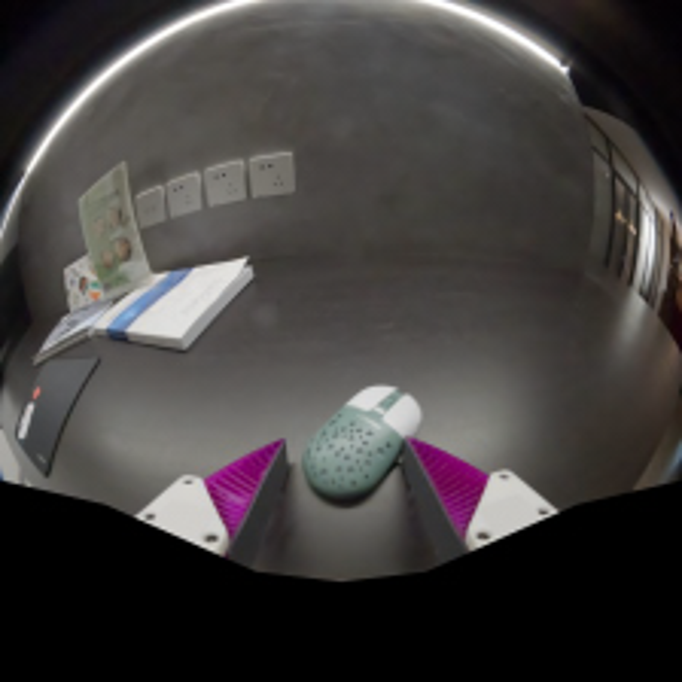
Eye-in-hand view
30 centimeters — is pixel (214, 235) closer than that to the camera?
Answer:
Nope
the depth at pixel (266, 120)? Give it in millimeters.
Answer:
372 millimeters from the camera.
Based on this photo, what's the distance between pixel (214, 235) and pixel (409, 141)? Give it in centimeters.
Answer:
I get 46.3 centimeters.
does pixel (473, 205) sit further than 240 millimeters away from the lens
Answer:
Yep
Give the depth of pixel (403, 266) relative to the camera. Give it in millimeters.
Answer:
509 millimeters from the camera.
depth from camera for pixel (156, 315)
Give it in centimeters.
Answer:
Its depth is about 34.5 centimeters.
